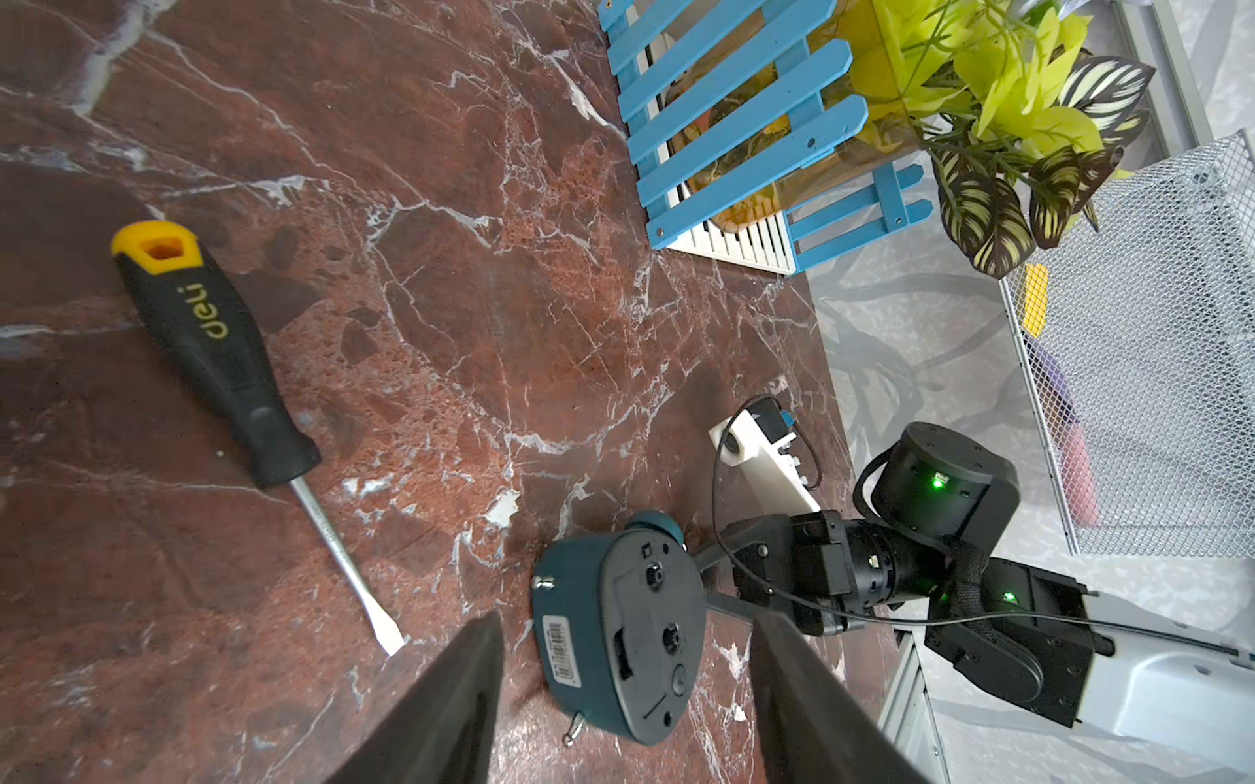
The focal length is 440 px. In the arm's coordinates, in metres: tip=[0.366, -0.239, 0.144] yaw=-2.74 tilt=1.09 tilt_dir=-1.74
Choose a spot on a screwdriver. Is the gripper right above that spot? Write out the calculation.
Screwdriver: at (216, 359)
Spot straight below the gripper: (394, 608)
Gap right in the picture ≈ -0.077 m
Gap up in the picture ≈ 0.073 m
Picture right, in the arm's axes = (cos(yaw), sin(yaw)) = (cos(-2.74), sin(-2.74)) = (-0.920, -0.391)
Picture up, in the arm's axes = (-sin(yaw), cos(yaw)) = (0.391, -0.920)
Move = gap right * picture right + gap up * picture up = -0.077 * (-0.920, -0.391) + 0.073 * (0.391, -0.920) = (0.099, -0.037) m
Target = tip + move = (0.366, -0.239) + (0.099, -0.037) = (0.465, -0.276) m
Length of the move = sqrt(0.099^2 + (-0.037)^2) = 0.106 m
Lined up (within 0.02 m)? 0.106 >= 0.02, so no
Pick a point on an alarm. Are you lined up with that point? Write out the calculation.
Alarm: at (617, 638)
Spot straight below the gripper: (394, 608)
Gap right in the picture ≈ 0.076 m
Gap up in the picture ≈ -0.012 m
Picture right, in the arm's axes = (cos(yaw), sin(yaw)) = (cos(-2.74), sin(-2.74)) = (-0.920, -0.391)
Picture up, in the arm's axes = (-sin(yaw), cos(yaw)) = (0.391, -0.920)
Move = gap right * picture right + gap up * picture up = 0.076 * (-0.920, -0.391) + (-0.012) * (0.391, -0.920) = (-0.075, -0.019) m
Target = tip + move = (0.366, -0.239) + (-0.075, -0.019) = (0.291, -0.258) m
Length of the move = sqrt((-0.075)^2 + (-0.019)^2) = 0.077 m
Lined up (within 0.02 m)? 0.077 >= 0.02, so no
